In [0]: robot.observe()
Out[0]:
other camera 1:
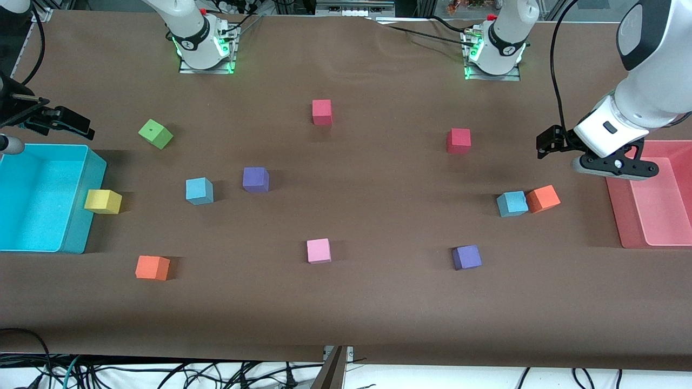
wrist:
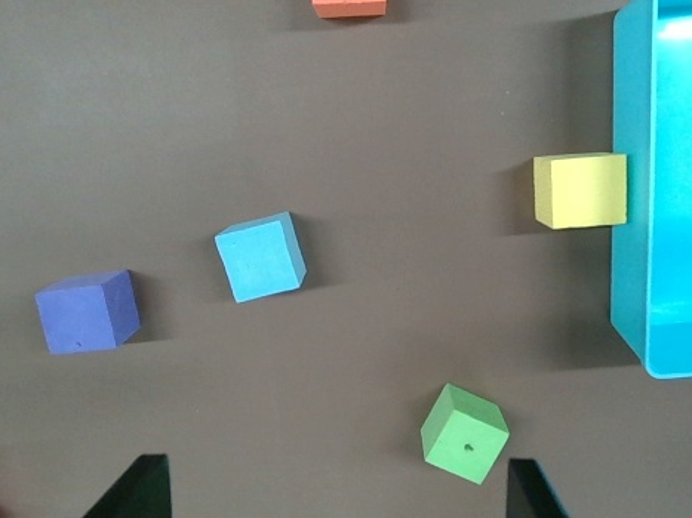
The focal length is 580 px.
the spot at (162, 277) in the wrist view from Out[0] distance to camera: 23 in.
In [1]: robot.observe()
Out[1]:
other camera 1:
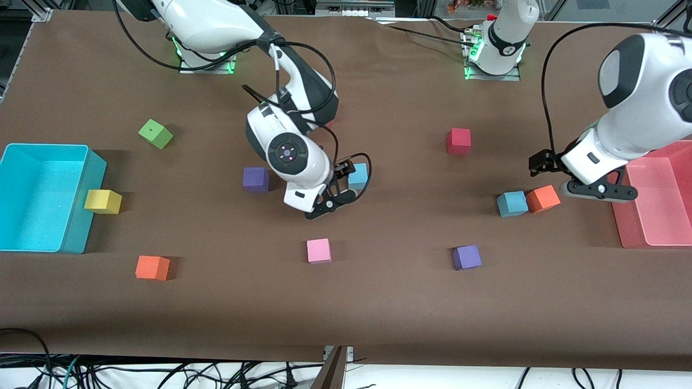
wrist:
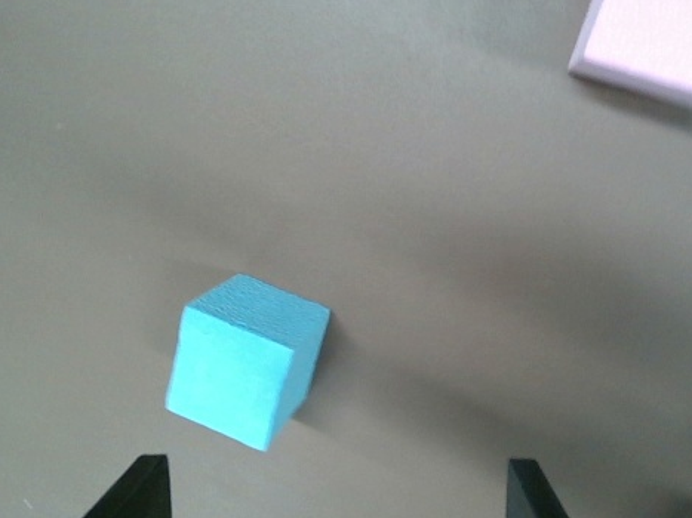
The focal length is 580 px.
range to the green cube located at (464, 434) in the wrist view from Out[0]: 21 in.
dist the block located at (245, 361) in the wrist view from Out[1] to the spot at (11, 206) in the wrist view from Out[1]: 8 in.
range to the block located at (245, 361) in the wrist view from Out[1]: 11 in.
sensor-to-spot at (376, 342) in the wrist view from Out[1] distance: 13 in.
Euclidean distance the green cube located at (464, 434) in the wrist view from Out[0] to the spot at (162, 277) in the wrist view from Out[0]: 13 in.
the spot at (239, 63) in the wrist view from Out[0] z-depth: 21 in.
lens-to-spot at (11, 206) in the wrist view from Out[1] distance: 15 in.
